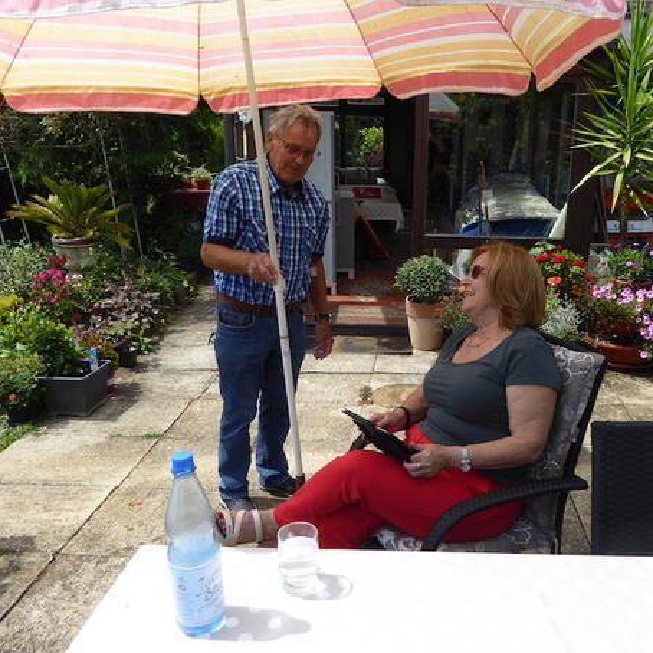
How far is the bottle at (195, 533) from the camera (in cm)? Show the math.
Edges: (183, 450), (202, 636)
Physical span ≈ 30.4 cm
Span in pixels = √((202 − 183)² + (636 − 450)²) = 187 px
Focal length ≈ 660 px
Distance from the camera = focal length × physical span / span in pixels = 660 × 30.4 / 187 = 107.3 cm
